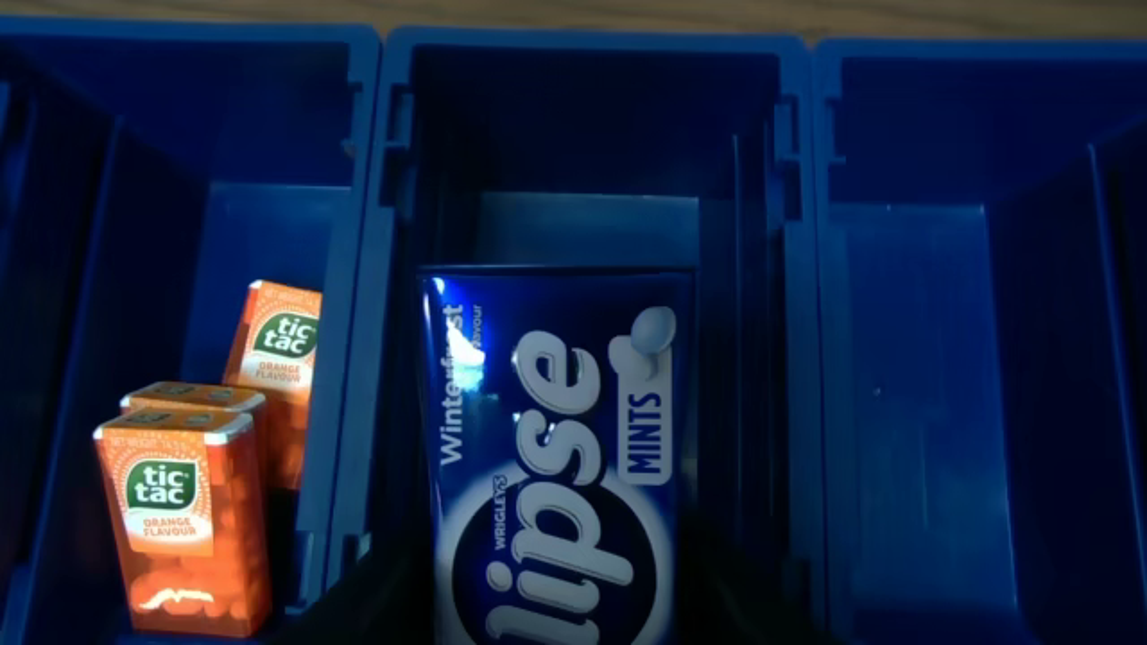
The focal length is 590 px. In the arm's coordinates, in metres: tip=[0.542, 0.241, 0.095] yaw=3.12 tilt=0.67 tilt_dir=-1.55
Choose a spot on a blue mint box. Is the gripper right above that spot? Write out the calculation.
Blue mint box: at (558, 450)
Going straight down, the gripper lands at: (572, 508)
Gap right in the picture ≈ 0.000 m
Gap up in the picture ≈ 0.011 m
Picture right, in the arm's axes = (cos(yaw), sin(yaw)) = (cos(3.12), sin(3.12)) = (-1.000, 0.022)
Picture up, in the arm's axes = (-sin(yaw), cos(yaw)) = (-0.022, -1.000)
Move = gap right × picture right + gap up × picture up = 0.000 × (-1.000, 0.022) + 0.011 × (-0.022, -1.000) = (0.000, -0.011) m
Goal = tip + move = (0.542, 0.241) + (0.000, -0.011) = (0.542, 0.230) m
Distance to move = √(0.000² + (-0.011)²) = 0.011 m
Lined up (within 0.02 m)? 0.011 < 0.02, so yes
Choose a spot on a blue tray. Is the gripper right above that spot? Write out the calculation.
Blue tray: at (380, 269)
Going straight down, the gripper lands at: (572, 508)
Gap right in the picture ≈ -0.043 m
Gap up in the picture ≈ 0.047 m
Picture right, in the arm's axes = (cos(yaw), sin(yaw)) = (cos(3.12), sin(3.12)) = (-1.000, 0.022)
Picture up, in the arm's axes = (-sin(yaw), cos(yaw)) = (-0.022, -1.000)
Move = gap right × picture right + gap up × picture up = -0.043 × (-1.000, 0.022) + 0.047 × (-0.022, -1.000) = (0.042, -0.048) m
Goal = tip + move = (0.542, 0.241) + (0.042, -0.048) = (0.584, 0.193) m
Distance to move = √(0.042² + (-0.048)²) = 0.064 m
Lined up (within 0.02 m)? 0.064 ≥ 0.02, so no
